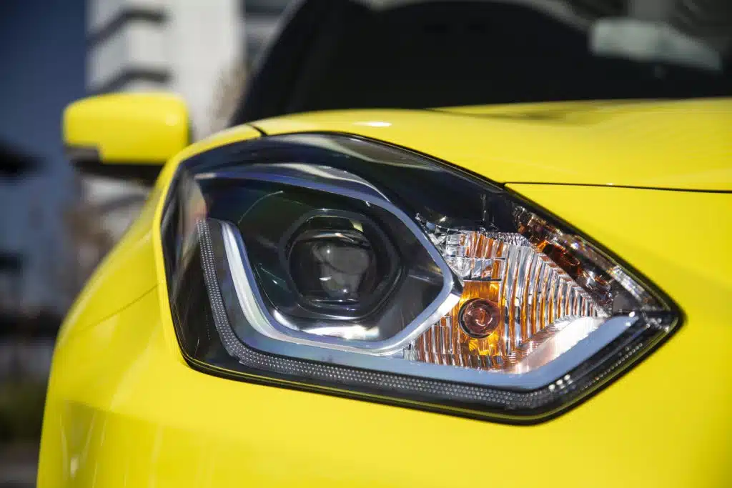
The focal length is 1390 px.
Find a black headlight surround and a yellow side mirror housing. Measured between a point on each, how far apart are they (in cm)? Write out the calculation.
Black headlight surround: pixel (341, 375), depth ~ 123.4 cm
Yellow side mirror housing: pixel (126, 133), depth ~ 203.5 cm
Difference in the image plane ~ 43.1 cm
Depth difference = 203.5 - 123.4 = 80.1 cm
Distance = sqrt(difference in the image plane**2 + depth difference**2) = sqrt(43.1**2 + 80.1**2) = 91.0 cm
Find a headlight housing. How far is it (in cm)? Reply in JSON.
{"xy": [392, 280], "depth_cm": 128.6}
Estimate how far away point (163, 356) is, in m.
1.304
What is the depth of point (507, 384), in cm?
120.5
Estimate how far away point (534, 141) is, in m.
1.346
